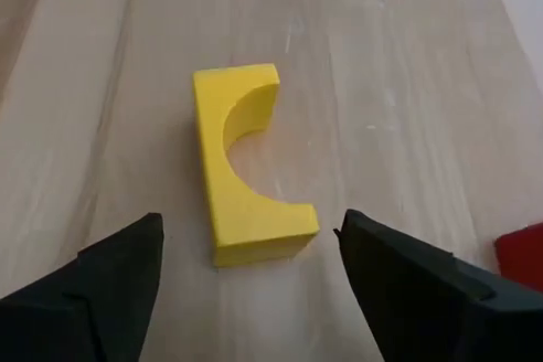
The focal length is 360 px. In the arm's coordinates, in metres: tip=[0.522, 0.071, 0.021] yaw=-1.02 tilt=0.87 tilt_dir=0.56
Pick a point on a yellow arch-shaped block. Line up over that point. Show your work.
Yellow arch-shaped block: pixel (244, 216)
Where the gripper would land: (256, 225)
Gap right in the image ≈ -0.004 m
Gap up in the image ≈ -0.001 m
Image right, in the arm's axes = (cos(yaw), sin(yaw)) = (cos(-1.02), sin(-1.02)) = (0.523, -0.852)
Image up, in the arm's axes = (-sin(yaw), cos(yaw)) = (0.852, 0.523)
Move = gap right * image right + gap up * image up = -0.004 * (0.523, -0.852) + (-0.001) * (0.852, 0.523) = (-0.003, 0.003) m
Target = tip + move = (0.522, 0.071) + (-0.003, 0.003) = (0.519, 0.074) m
Distance to move = sqrt((-0.003)^2 + 0.003^2) = 0.004 m
Already lined up (within 0.02 m)? 0.004 < 0.02, so yes
